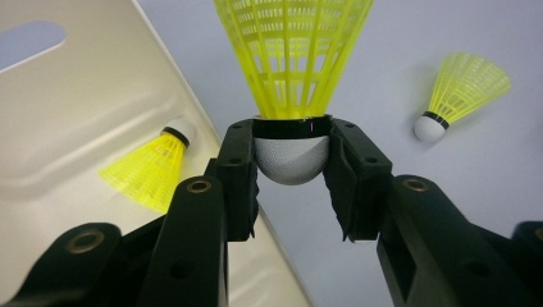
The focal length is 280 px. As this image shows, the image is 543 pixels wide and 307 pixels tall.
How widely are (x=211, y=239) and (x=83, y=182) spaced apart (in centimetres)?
25.0

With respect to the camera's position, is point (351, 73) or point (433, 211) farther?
point (351, 73)

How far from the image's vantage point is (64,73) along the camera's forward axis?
0.264 metres

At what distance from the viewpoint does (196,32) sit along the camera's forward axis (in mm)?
288

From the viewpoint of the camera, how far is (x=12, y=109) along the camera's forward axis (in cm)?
24.7

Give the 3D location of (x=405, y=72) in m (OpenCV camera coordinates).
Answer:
(0.144, -0.088, 0.298)

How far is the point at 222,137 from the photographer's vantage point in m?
0.272

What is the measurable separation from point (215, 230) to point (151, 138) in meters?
0.227

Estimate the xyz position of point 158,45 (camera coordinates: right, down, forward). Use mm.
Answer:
(-116, -111, 282)

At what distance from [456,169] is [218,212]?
11.79 inches

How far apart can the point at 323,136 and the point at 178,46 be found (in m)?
0.239

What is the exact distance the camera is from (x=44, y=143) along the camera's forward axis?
0.810 ft

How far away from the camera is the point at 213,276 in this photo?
5.0 centimetres

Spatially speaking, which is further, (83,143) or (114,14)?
(114,14)

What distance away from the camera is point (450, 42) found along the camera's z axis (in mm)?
308

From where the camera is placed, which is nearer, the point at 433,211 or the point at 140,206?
the point at 433,211

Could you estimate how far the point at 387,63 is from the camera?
299mm

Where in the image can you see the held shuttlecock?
(291, 77)
